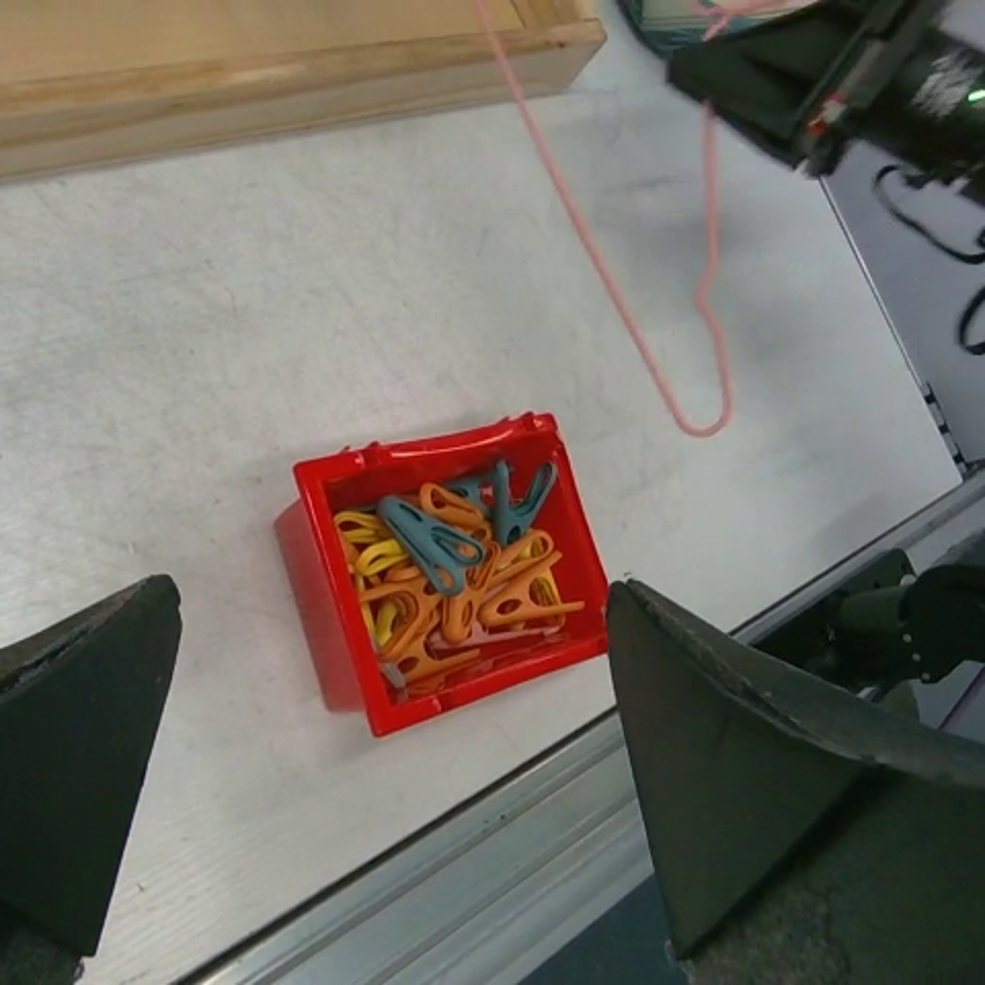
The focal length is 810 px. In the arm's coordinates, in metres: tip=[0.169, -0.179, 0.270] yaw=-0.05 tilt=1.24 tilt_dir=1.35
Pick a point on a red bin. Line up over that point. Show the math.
Red bin: at (347, 481)
Spot straight below the gripper: (164, 692)
Gap right in the image ≈ 0.058 m
Gap up in the image ≈ 0.090 m
Image right, in the arm's axes = (cos(yaw), sin(yaw)) = (cos(-0.05), sin(-0.05)) = (0.999, -0.050)
Image up, in the arm's axes = (-sin(yaw), cos(yaw)) = (0.050, 0.999)
Move = gap right * image right + gap up * image up = 0.058 * (0.999, -0.050) + 0.090 * (0.050, 0.999) = (0.062, 0.087) m
Goal = tip + move = (0.169, -0.179) + (0.062, 0.087) = (0.231, -0.092) m
Distance to move = sqrt(0.062^2 + 0.087^2) = 0.107 m
Lined up already (within 0.02 m)? 0.107 >= 0.02, so no
